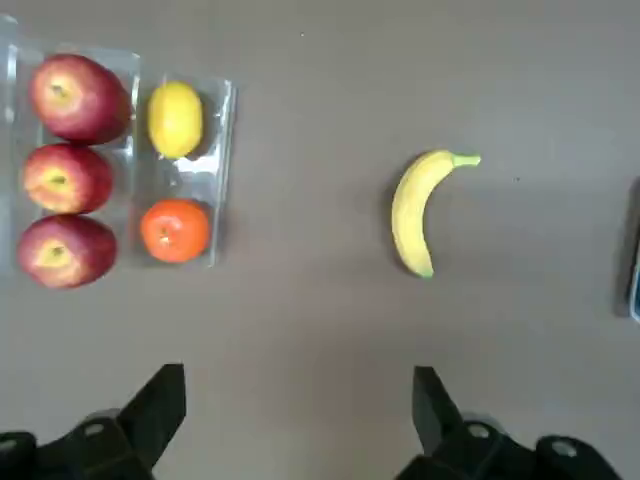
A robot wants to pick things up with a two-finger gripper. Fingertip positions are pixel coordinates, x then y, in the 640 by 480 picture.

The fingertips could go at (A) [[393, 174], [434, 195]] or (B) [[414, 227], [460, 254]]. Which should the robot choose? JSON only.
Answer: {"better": "A", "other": "finger_hits_object"}

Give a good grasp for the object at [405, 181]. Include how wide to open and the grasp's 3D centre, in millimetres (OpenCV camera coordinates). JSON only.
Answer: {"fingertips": [[385, 192], [428, 209]], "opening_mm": 62, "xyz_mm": [112, -58, 508]}

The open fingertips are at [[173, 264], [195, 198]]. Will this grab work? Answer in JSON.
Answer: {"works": true}

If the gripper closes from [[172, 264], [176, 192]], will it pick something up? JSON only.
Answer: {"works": true}

